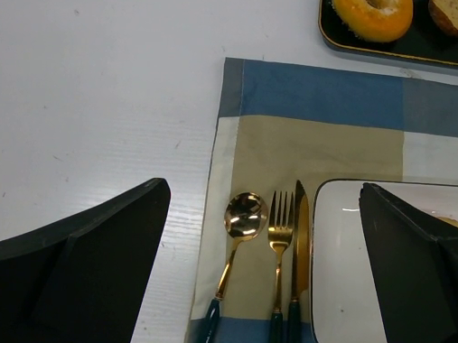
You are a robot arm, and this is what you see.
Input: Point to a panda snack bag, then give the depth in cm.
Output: The camera can't see the panda snack bag from here.
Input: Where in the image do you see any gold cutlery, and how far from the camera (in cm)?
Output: (x=278, y=237), 34.2 cm
